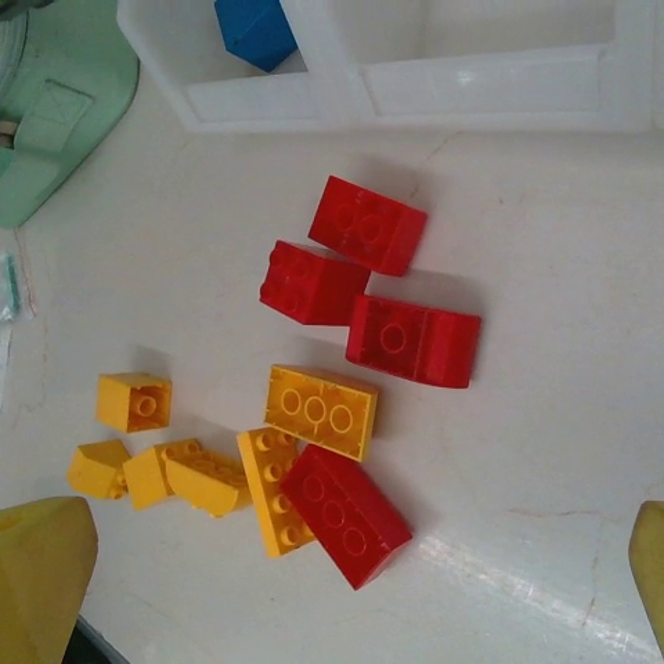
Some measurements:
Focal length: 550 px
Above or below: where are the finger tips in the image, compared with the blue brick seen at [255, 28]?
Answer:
The finger tips appear below the blue brick seen at [255, 28] in the image.
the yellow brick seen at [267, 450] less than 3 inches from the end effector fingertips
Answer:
nope
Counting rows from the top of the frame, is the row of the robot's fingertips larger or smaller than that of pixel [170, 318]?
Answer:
The row number is larger for the robot's fingertips.
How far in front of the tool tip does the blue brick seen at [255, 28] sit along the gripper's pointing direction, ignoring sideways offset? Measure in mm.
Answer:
The approach depth from the fingertips to the blue brick seen at [255, 28] is about 246 millimetres.
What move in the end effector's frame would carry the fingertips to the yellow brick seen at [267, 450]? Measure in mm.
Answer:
Measured from the fingertips in the tool frame, the yellow brick seen at [267, 450] lies 48 millimetres left, 107 millimetres down and 152 millimetres forward.
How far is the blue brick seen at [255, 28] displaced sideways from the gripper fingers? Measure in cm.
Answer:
The lateral move that lines the hand up with the blue brick seen at [255, 28] is 5.5 centimetres left.
